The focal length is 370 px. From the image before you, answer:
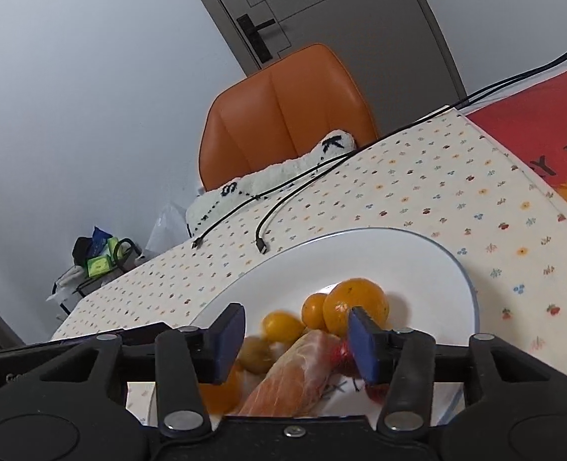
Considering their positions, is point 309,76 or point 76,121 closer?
point 309,76

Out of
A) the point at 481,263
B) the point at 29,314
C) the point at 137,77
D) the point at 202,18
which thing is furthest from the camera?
the point at 29,314

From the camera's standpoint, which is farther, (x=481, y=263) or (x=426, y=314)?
(x=481, y=263)

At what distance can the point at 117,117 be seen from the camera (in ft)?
5.491

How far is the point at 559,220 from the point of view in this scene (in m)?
0.199

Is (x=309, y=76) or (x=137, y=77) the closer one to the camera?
(x=309, y=76)

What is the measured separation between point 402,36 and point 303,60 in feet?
3.117

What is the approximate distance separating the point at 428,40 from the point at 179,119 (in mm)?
1218

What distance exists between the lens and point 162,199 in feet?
6.146

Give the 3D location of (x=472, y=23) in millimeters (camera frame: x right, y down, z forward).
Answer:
(679, -749, 1082)

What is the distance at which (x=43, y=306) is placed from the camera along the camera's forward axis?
7.482 feet

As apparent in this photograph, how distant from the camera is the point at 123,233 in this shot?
197.6 centimetres

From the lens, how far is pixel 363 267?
251 mm

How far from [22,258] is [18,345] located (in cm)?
71.7

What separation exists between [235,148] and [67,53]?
1325 millimetres

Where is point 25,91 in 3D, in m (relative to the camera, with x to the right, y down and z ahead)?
(-1.411, -0.746, 1.585)

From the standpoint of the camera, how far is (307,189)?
0.485m

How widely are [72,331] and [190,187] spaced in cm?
137.9

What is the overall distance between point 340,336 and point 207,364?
0.126m

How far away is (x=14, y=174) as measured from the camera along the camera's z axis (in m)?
1.813

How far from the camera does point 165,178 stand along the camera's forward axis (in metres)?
1.819

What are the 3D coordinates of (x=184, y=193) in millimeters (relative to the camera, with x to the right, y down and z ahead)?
(-505, -188, 1854)

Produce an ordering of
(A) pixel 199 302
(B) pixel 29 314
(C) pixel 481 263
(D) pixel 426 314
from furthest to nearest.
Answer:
1. (B) pixel 29 314
2. (A) pixel 199 302
3. (C) pixel 481 263
4. (D) pixel 426 314
